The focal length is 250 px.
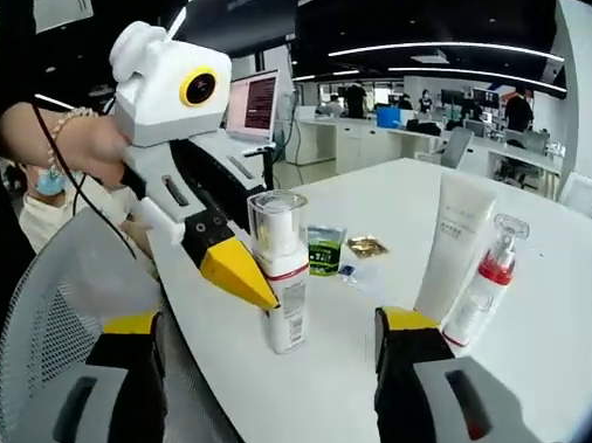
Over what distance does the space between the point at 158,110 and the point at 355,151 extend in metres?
3.03

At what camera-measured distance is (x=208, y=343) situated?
0.861 feet

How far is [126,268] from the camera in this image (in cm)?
29.9

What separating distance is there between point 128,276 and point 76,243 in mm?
105

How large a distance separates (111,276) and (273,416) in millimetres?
256

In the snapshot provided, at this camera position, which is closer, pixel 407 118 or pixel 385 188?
pixel 385 188

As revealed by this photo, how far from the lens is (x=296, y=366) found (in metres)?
0.24

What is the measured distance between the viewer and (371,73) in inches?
188.18

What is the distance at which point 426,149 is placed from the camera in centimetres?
259.3

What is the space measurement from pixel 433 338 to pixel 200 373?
9.91 inches

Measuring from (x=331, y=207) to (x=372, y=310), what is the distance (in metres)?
0.35

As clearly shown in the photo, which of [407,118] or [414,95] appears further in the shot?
[414,95]

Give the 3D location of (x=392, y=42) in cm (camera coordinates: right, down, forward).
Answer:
(209.8, -355.7, 379.7)

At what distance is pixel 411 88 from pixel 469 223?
6076 mm

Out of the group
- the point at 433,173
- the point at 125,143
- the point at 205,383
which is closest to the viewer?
the point at 125,143

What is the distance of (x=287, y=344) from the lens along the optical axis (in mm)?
170

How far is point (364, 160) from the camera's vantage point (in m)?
2.88

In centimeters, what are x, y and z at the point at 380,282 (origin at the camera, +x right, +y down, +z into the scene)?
(13.2, 9.4, 35.9)

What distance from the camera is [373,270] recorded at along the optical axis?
387mm

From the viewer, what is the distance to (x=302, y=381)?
220 millimetres

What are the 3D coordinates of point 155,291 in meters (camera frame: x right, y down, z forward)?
(-0.223, 0.118, 0.342)

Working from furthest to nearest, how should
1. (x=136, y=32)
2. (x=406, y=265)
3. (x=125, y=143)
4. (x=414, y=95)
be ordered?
(x=414, y=95) → (x=406, y=265) → (x=125, y=143) → (x=136, y=32)

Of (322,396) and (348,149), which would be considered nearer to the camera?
(322,396)
